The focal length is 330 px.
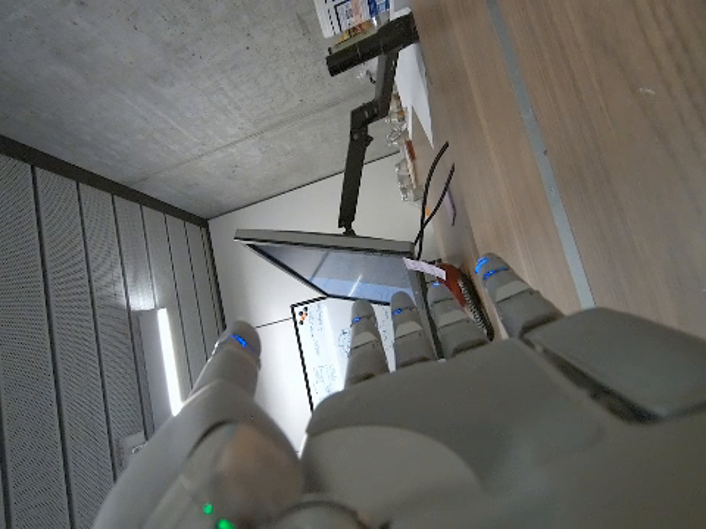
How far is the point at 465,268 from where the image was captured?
2.644 ft

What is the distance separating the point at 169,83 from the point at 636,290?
1.500 m

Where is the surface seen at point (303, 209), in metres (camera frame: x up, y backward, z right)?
(0.367, -2.378, -0.370)

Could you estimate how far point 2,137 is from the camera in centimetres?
122.0

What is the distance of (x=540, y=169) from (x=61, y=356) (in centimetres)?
166.7

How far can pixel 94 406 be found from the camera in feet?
4.193

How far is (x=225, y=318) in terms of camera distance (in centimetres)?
236.7

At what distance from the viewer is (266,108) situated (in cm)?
152.2

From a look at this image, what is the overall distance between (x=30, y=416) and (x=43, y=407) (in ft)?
0.151

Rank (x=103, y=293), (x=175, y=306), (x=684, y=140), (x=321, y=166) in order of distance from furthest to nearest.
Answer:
(x=321, y=166)
(x=175, y=306)
(x=103, y=293)
(x=684, y=140)

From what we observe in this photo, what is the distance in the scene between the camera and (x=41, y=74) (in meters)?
1.047

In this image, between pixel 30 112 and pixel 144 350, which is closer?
pixel 30 112

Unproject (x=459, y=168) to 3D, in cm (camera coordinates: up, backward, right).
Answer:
(13.4, -52.1, 16.0)

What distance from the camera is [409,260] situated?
0.589 metres

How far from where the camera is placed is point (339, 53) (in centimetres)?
64.3

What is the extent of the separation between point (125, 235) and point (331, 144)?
49.37 inches

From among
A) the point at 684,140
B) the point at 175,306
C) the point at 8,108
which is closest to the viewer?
the point at 684,140

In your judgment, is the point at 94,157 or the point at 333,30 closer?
the point at 333,30

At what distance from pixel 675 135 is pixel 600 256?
3.34 inches

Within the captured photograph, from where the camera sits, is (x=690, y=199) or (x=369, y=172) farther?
(x=369, y=172)

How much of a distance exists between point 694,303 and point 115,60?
4.915ft

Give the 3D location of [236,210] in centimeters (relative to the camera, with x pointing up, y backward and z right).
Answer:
(37.7, -246.0, -90.8)

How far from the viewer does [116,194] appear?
5.540 feet
